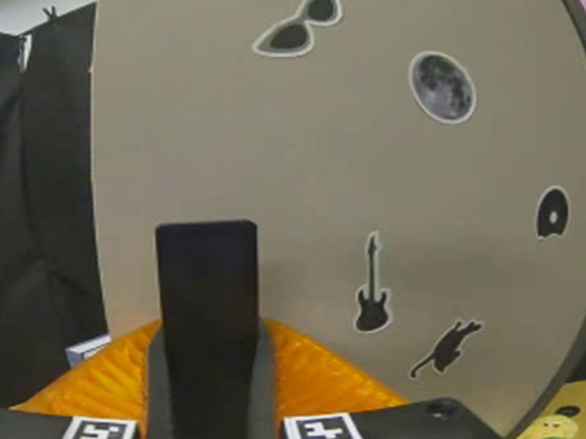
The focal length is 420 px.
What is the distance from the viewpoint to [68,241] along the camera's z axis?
43.10 inches

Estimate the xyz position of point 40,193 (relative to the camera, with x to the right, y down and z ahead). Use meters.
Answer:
(-0.749, -0.077, 1.109)

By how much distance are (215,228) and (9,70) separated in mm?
1467

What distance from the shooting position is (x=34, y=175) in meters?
1.112

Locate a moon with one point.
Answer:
[441,88]

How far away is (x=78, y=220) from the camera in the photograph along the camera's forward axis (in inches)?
42.81

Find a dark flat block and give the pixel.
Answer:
(210,333)

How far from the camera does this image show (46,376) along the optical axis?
1042mm

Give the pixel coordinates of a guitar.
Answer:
(367, 297)

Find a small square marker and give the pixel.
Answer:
(97,433)

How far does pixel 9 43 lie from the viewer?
1.116m

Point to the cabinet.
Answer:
(332,140)

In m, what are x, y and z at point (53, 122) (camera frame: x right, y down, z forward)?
(-0.712, -0.330, 1.098)

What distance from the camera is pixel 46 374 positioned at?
1042 millimetres

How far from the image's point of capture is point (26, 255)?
42.99 inches

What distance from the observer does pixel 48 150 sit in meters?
1.101
